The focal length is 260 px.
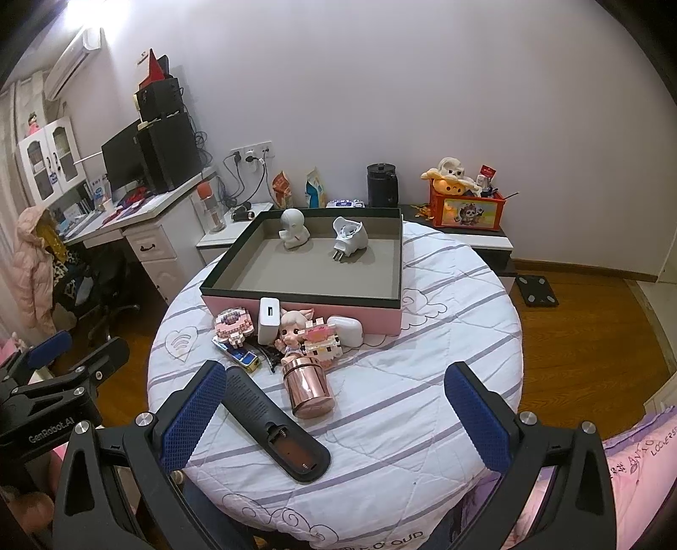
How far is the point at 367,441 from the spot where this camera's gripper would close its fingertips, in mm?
149

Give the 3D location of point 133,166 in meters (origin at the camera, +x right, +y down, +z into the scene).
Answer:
(-1.220, -0.755, 1.109)

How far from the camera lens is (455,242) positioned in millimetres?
447

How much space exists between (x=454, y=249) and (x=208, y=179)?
4.313ft

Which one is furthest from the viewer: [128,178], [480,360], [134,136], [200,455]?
[128,178]

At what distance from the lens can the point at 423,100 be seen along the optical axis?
89.7cm

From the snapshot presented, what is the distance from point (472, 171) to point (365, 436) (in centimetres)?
130.0

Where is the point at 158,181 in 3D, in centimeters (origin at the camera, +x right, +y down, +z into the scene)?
(-85.4, -52.9, 98.5)

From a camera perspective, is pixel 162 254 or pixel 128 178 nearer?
pixel 162 254

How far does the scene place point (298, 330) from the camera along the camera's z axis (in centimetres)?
30.3

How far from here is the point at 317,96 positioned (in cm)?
96.3

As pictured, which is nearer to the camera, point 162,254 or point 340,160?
point 162,254

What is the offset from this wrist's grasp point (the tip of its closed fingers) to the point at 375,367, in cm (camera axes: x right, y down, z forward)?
(4.6, 5.3, 15.9)

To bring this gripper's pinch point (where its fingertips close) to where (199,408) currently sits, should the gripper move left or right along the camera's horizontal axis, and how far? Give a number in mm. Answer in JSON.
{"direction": "left", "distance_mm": 51}

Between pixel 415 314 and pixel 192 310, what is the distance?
0.353 metres

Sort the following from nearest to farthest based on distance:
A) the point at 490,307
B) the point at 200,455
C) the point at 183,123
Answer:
the point at 200,455 → the point at 490,307 → the point at 183,123

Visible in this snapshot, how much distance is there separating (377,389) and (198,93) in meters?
1.560

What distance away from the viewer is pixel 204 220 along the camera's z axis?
1.191m

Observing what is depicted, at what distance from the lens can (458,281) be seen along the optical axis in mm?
370

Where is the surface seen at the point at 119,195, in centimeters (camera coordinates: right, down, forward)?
(-159.3, -70.3, 136.0)

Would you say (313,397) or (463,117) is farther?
(463,117)

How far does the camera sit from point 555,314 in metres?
1.069

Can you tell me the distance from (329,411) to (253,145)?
1.332 metres

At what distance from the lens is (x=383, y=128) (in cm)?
103.1

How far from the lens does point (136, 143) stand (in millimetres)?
838

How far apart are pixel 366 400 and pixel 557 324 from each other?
1.406m

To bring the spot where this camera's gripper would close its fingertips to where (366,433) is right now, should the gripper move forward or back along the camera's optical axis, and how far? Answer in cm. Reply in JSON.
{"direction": "forward", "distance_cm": 10.0}
